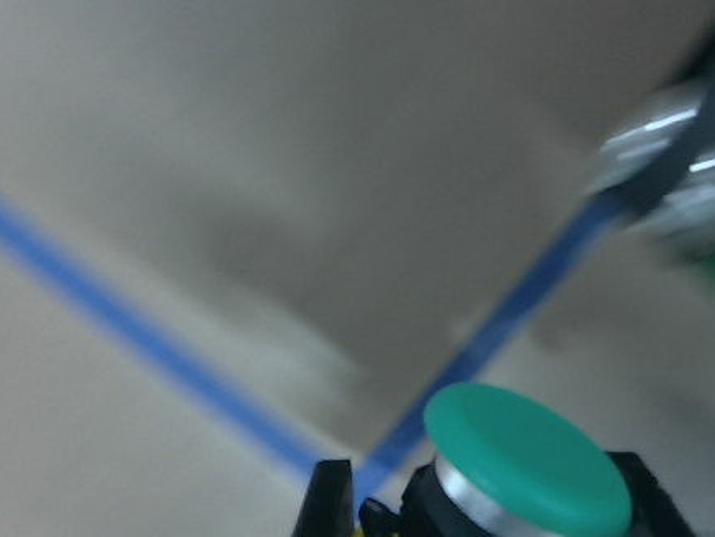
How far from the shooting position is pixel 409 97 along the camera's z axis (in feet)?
0.703

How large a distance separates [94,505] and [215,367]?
0.185ft

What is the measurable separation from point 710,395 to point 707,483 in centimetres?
2.8

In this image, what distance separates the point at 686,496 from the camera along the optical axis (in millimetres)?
230

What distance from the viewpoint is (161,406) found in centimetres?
23.3

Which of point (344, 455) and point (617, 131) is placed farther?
point (344, 455)

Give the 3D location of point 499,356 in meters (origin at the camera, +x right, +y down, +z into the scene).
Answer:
(0.043, 0.026, 0.226)

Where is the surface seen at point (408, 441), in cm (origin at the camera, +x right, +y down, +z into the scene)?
(1.5, 5.2, 23.2)

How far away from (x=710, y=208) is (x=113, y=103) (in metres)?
0.161

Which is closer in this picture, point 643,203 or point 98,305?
point 643,203

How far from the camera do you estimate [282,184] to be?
220mm

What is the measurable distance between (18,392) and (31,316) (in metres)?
0.023

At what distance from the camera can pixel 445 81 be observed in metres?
0.213

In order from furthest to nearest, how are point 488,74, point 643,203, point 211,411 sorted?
point 211,411, point 488,74, point 643,203

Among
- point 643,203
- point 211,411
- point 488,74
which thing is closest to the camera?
point 643,203

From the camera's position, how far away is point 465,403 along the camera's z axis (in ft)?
0.477

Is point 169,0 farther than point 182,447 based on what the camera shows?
No

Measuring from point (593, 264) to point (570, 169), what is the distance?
2.9 cm

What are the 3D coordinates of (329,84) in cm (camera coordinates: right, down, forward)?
(-0.8, -5.2, 21.5)

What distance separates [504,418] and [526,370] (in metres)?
0.085

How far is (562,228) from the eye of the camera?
218 mm

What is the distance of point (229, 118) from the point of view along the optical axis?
0.715ft

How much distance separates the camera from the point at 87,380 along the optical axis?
233 millimetres
